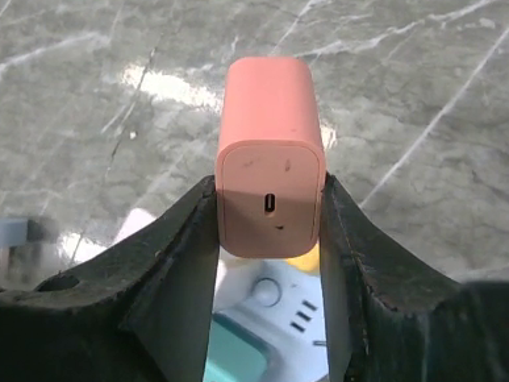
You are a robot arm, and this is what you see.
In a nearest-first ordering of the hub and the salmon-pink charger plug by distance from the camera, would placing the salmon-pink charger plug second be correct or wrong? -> wrong
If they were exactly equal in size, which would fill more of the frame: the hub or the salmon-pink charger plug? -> the salmon-pink charger plug
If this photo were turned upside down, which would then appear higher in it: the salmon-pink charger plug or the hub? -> the hub
